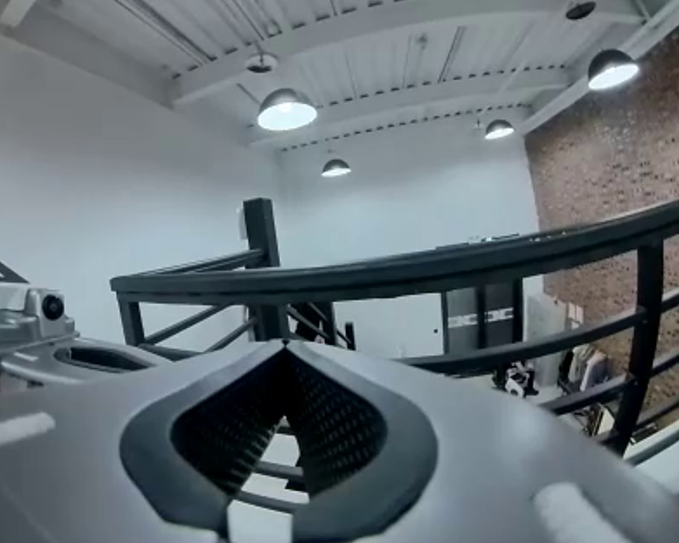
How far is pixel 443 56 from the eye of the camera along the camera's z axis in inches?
102.13

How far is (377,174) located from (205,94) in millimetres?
3837

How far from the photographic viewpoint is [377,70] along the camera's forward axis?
9.143ft

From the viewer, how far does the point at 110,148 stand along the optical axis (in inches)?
59.03

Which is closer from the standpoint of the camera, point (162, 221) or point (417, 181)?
point (162, 221)

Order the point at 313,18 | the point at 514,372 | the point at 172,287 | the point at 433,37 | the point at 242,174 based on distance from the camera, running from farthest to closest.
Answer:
the point at 514,372, the point at 242,174, the point at 433,37, the point at 313,18, the point at 172,287

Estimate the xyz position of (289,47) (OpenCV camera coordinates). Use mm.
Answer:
(-389, -2007, 1804)

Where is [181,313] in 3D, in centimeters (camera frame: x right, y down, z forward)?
(-156.1, 48.3, 240.1)

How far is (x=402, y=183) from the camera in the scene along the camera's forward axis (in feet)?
17.130

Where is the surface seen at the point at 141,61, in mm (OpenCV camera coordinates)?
(-1914, -2006, 1583)

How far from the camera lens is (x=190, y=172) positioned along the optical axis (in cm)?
252.3

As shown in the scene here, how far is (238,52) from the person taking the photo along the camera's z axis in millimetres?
1871

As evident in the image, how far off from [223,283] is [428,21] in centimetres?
256.7

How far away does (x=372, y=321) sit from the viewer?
5.785 metres

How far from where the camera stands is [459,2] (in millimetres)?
1506

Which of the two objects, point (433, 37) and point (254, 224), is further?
point (433, 37)

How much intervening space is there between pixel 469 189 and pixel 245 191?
14.379 feet

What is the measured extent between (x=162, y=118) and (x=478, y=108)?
5713 mm

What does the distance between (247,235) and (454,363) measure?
57.11 inches

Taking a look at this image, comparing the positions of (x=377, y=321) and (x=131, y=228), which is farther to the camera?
(x=377, y=321)

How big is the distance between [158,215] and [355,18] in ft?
8.689

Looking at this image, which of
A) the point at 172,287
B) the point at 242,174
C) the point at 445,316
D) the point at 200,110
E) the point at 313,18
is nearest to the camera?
the point at 172,287

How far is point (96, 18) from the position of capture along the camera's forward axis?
0.871m
